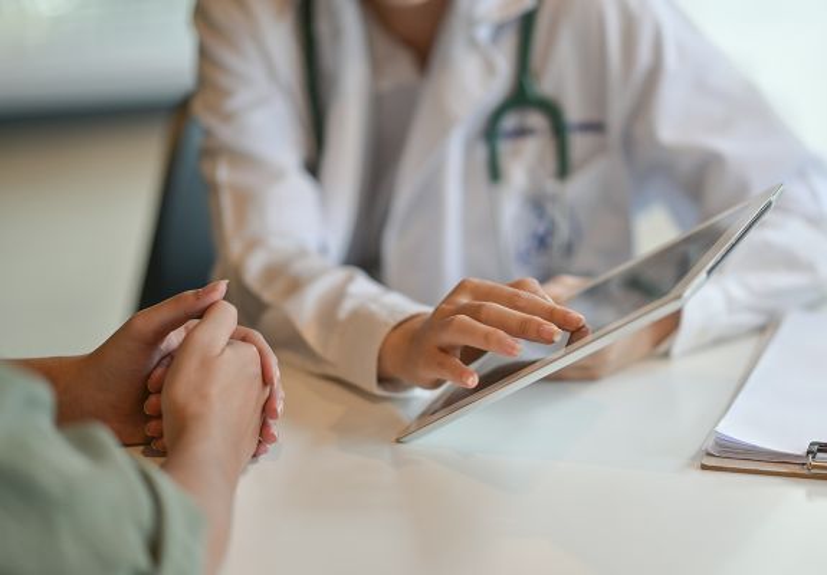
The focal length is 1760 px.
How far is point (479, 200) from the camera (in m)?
1.203
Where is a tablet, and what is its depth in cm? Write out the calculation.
Position in the image: (607, 312)
Opposite edges: (403, 442), (780, 191)
Size in the image = sqrt((780 - 403)**2 + (442 - 191)**2) = 453 px
Actual size ~ 22.3 cm
Distance = focal length * actual size / size in the image = 1760 * 22.3 / 453 = 86.6 cm
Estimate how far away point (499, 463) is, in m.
0.859
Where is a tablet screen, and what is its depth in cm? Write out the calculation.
Position in the image: (610, 302)
Opposite edges: (423, 414), (748, 210)
Size in the image = sqrt((748 - 423)**2 + (414 - 210)**2) = 384 px
Actual size ~ 19.7 cm
Distance = focal length * actual size / size in the image = 1760 * 19.7 / 384 = 90.3 cm
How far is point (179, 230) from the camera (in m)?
1.271
